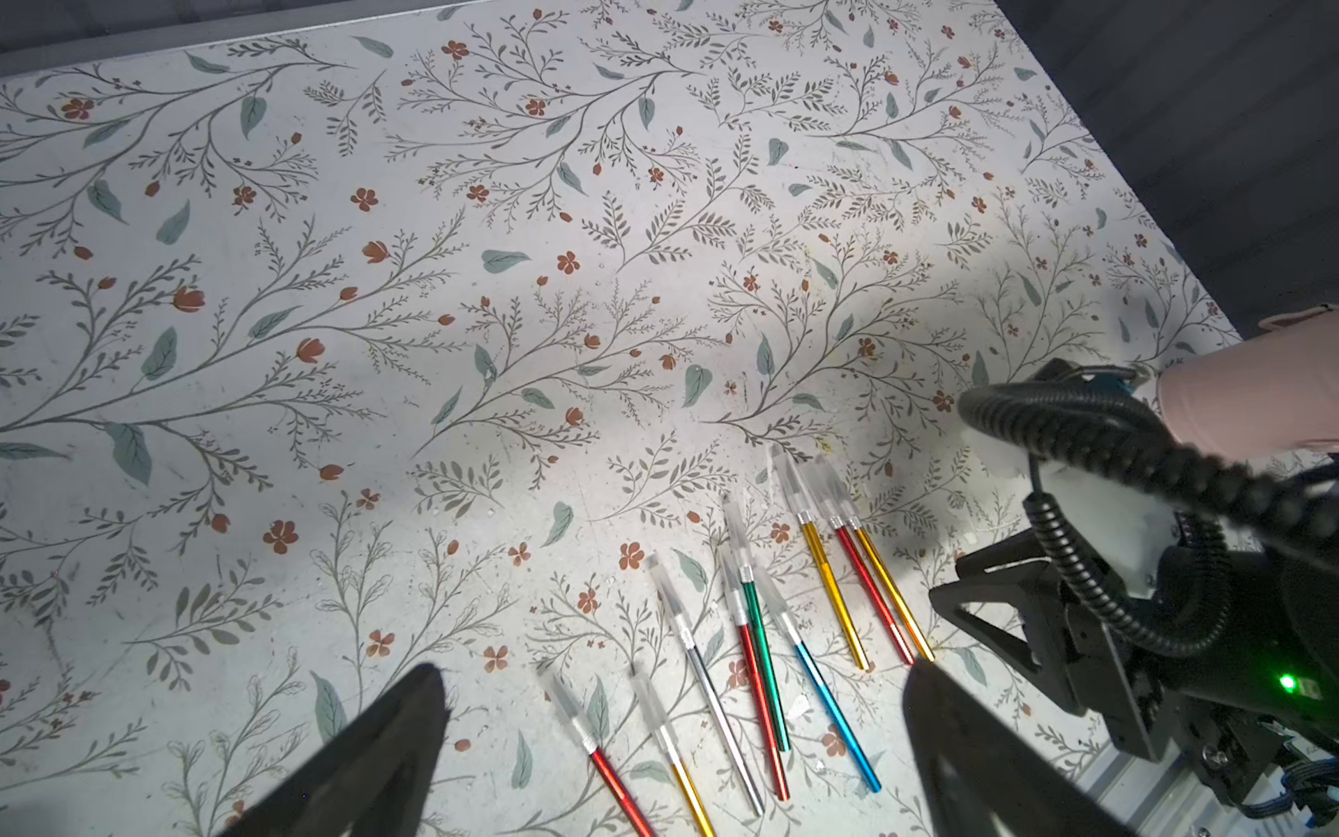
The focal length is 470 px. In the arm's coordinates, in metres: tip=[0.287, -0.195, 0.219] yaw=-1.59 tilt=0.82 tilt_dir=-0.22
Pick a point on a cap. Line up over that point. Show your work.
Cap: at (653, 562)
Where the gripper would land: (598, 620)
Gap right in the image ≈ 0.032 m
Gap up in the image ≈ 0.032 m
Image right, in the arm's axes = (cos(yaw), sin(yaw)) = (cos(-1.59), sin(-1.59)) = (-0.019, -1.000)
Image up, in the arm's axes = (-sin(yaw), cos(yaw)) = (1.000, -0.019)
Move = gap right × image right + gap up × image up = 0.032 × (-0.019, -1.000) + 0.032 × (1.000, -0.019) = (0.031, -0.033) m
Target = tip + move = (0.287, -0.195) + (0.031, -0.033) = (0.318, -0.228) m
Length of the move = √(0.031² + (-0.033)²) = 0.045 m
Already lined up (within 0.02 m)? 0.045 ≥ 0.02, so no
